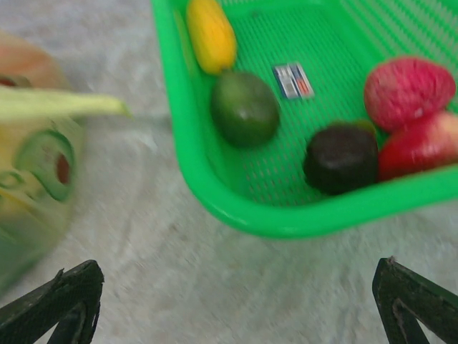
The side-to-side move that centers the gripper on the red fruit @ x=406, y=89 is 0.14 m to the right.
Along the tool axis, the red fruit @ x=406, y=89 sits beyond the tool tip by 0.17 m.
The alignment correction needed for the yellow fruit @ x=212, y=35 in the gripper frame is 0.03 m to the left and 0.07 m up.
